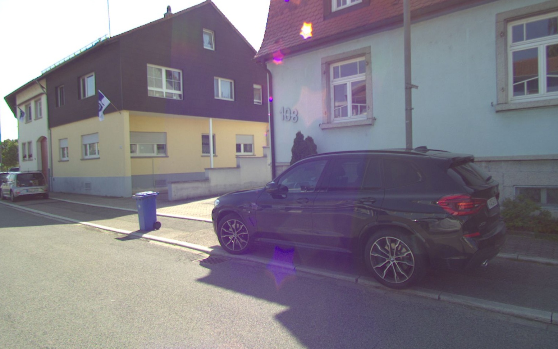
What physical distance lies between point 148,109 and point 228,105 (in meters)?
5.35

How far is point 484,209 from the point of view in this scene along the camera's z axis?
13.4ft

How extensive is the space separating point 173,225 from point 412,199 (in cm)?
685

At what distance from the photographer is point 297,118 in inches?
416

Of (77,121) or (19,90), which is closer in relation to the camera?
(77,121)

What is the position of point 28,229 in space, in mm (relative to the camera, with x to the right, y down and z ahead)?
(-6977, 1488, 9565)

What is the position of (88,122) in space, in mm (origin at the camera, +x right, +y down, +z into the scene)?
(-10386, -2737, 18932)

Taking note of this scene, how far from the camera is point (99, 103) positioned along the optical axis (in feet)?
52.5

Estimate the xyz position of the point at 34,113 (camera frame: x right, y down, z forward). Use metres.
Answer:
(-17.56, -4.23, 24.57)

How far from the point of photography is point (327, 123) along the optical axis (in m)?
9.96

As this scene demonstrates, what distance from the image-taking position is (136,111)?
56.2 ft

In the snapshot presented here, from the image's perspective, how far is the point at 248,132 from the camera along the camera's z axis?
23.8 m

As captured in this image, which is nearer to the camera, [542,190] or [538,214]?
[538,214]

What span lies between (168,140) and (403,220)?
1776cm

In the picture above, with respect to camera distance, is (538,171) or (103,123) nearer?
(538,171)

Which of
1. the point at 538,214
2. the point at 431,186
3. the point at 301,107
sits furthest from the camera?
the point at 301,107

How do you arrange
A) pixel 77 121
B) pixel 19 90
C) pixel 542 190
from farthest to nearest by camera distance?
pixel 19 90 → pixel 77 121 → pixel 542 190

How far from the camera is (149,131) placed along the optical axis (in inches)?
759

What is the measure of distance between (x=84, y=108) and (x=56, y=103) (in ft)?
14.9

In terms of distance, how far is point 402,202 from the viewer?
4313 millimetres

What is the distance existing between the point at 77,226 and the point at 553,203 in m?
11.5

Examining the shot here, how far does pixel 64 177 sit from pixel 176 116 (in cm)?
854

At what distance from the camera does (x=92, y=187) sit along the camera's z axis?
18879mm
